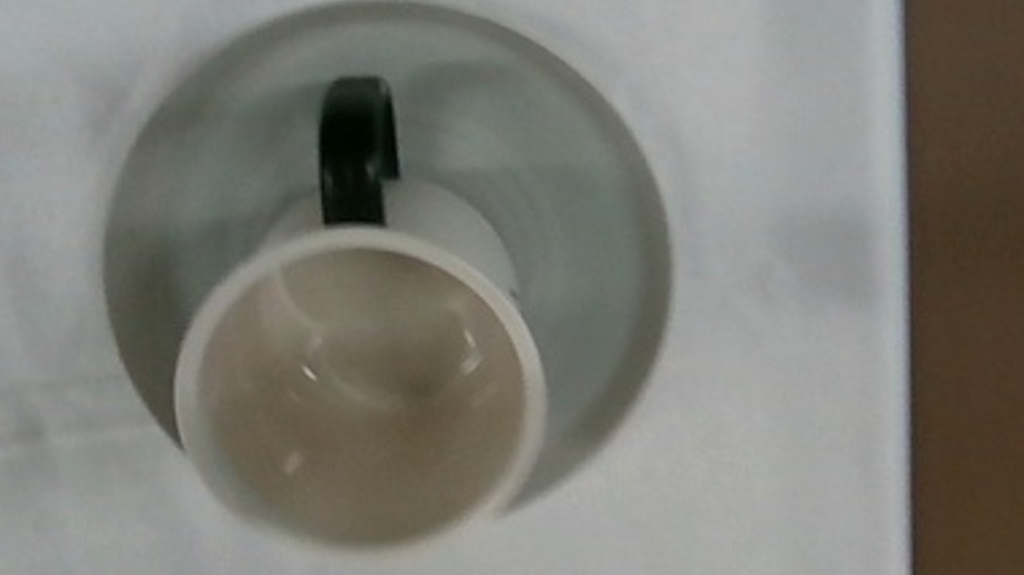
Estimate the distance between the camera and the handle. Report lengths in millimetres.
284mm.
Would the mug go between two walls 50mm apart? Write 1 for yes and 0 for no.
0
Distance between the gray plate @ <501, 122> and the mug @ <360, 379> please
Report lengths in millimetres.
98mm.
